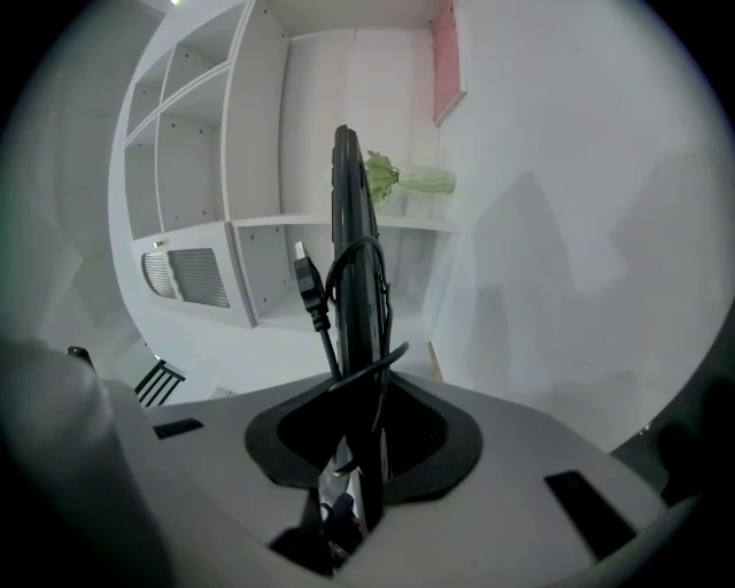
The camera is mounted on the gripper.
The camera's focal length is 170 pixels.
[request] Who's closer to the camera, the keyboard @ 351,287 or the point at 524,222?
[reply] the keyboard @ 351,287
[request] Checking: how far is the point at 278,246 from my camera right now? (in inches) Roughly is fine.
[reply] 21 inches
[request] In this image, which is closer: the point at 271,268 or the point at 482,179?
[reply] the point at 482,179
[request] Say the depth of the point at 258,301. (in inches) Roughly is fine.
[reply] 17 inches
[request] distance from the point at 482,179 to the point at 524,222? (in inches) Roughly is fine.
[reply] 5 inches
